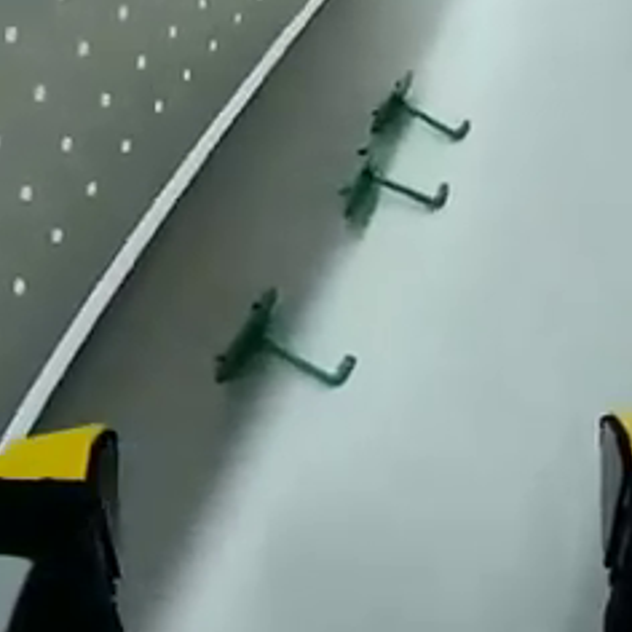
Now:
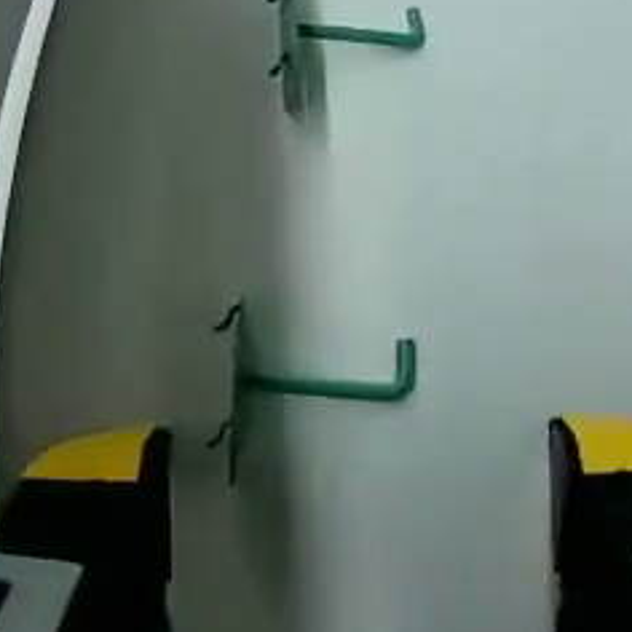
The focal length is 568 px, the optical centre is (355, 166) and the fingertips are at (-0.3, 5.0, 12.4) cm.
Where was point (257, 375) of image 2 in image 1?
[262, 335]
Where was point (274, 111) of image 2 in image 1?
[336, 211]
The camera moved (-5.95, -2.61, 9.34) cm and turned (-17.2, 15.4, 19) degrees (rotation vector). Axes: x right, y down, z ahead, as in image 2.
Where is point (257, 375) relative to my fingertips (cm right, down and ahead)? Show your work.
Same point in image 1: (262, 335)
Lens distortion: large, but it has little effect on this depth
With the camera's turn undone = (262, 335) rotated by (17.2, -15.4, -19) degrees = (140, 214)
Parallax in y = 214 - 375 = -161 px
Pixels from centre = 214 - 166 = 48 px
Depth = (focal length * move down - pixels from centre * move ahead) / parallax = (568 * (-2.61) - 48 * 9.34) / (-161) = (-1482.48 - 448.32) / (-161) = -1930.8 / (-161) = 12.0 cm
Right of the camera: about -2.2 cm
Down from the camera: about 4.7 cm
Offset = (right, down, depth) - fingertips = (-2.2, 4.7, 12.0) - (-0.3, 5.0, 12.4) = (-1.9, -0.3, -0.4) cm
Would closing now pinch that exact spot? yes
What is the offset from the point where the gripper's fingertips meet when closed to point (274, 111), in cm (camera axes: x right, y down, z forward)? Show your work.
Same point in image 1: (336, 211)
Lens distortion: small
With the camera's turn undone = (336, 211) rotated by (17.2, -15.4, -19) degrees = (165, 69)
Parallax in x = 165 - 274 = -109 px
Pixels from centre = 165 - 355 = -190 px
Depth = (focal length * move right - pixels from centre * move ahead) / parallax = (568 * (-5.95) - (-190) * 9.34) / (-109) = (-3379.6 - (-1774.6)) / (-109) = -1605 / (-109) = 14.7 cm
Right of the camera = (x - centre x) * depth / focal length = (274 - 355) * 14.7 / 568 = -2.1 cm
Down from the camera = (y - centre y) * depth / focal length = (111 - 166) * 14.7 / 568 = -1.4 cm
Offset = (right, down, depth) - fingertips = (-2.1, -1.4, 14.7) - (-0.3, 5.0, 12.4) = (-1.8, -6.4, 2.3) cm
Would closing now pinch that exact spot? no
